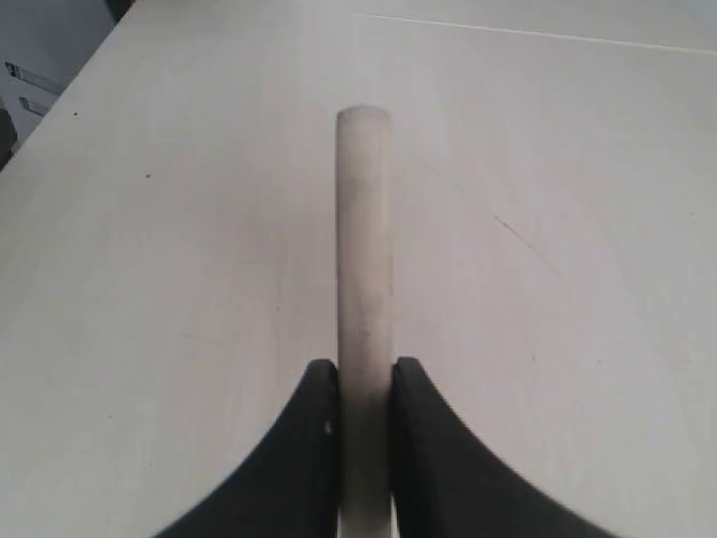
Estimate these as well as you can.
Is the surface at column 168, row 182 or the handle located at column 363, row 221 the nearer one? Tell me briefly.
Closer: the handle located at column 363, row 221
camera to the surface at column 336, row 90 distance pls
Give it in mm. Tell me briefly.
Somewhere near 502 millimetres.
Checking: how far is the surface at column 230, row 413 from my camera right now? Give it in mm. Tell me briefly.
About 269 millimetres from the camera.
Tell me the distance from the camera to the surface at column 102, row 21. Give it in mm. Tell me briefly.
It's roughly 1056 millimetres from the lens.
